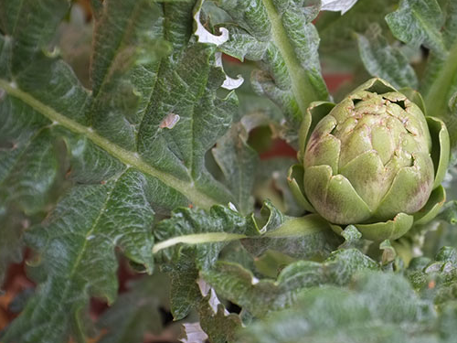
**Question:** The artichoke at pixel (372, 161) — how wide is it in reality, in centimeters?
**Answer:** Approx. 8.5 centimeters.

